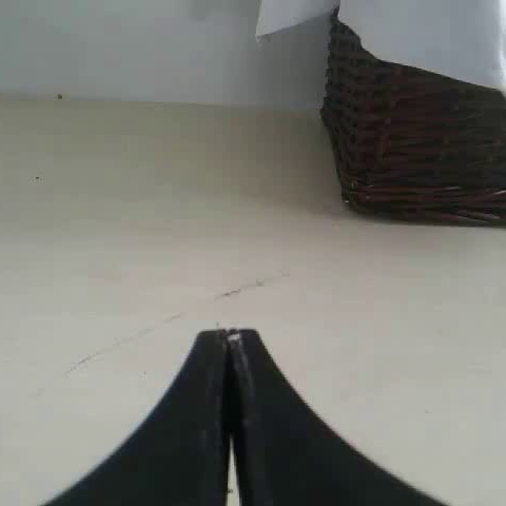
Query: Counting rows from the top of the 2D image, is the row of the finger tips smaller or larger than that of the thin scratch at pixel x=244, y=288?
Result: The row number is larger for the finger tips.
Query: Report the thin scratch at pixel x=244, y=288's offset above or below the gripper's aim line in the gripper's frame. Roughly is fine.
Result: Go 11cm down.
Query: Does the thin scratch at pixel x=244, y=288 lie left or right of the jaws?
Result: My answer: right.
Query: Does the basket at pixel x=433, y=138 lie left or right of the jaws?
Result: My answer: right.
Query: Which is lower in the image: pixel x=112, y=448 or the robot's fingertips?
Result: Pixel x=112, y=448 is lower in the image.
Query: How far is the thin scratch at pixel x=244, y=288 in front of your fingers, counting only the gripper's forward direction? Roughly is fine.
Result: Approx. 25cm.
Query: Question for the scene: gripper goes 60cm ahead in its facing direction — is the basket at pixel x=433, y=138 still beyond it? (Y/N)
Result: N
